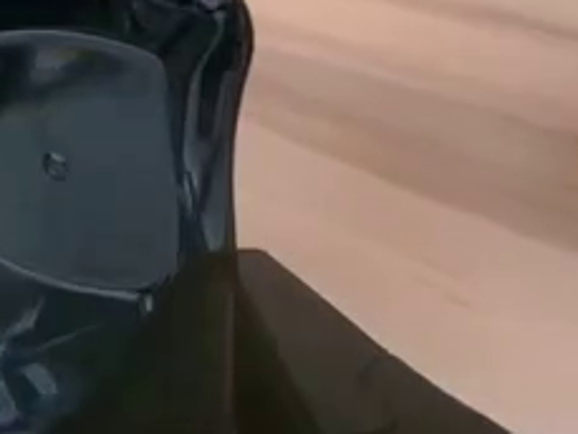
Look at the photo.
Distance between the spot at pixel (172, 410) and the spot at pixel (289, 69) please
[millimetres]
204 millimetres
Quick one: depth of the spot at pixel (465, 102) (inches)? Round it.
9 inches
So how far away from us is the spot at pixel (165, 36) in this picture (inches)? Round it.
5 inches
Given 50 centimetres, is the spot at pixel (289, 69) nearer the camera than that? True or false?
true
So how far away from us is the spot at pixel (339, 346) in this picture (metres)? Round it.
0.08 metres
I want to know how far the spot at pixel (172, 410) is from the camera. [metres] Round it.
0.06 metres
